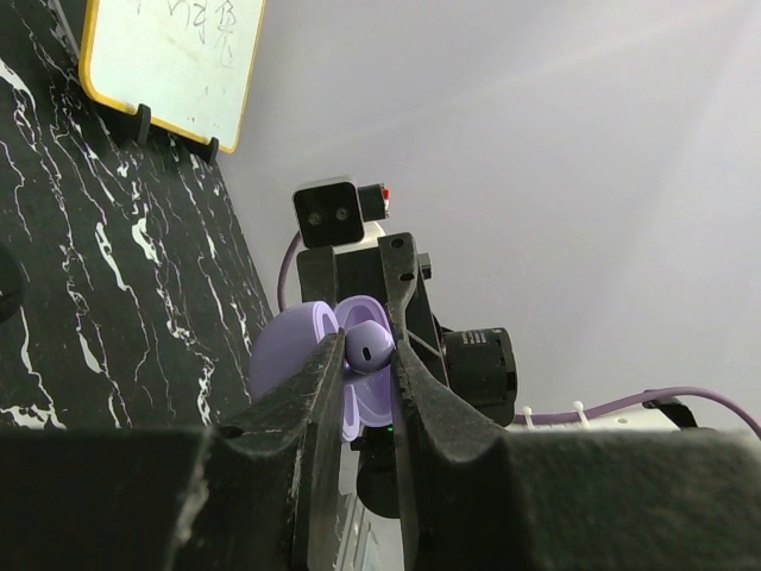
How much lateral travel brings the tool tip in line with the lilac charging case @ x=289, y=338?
I'd say 2.5 cm left.

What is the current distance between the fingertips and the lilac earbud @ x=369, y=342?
It measures 0.5 cm.

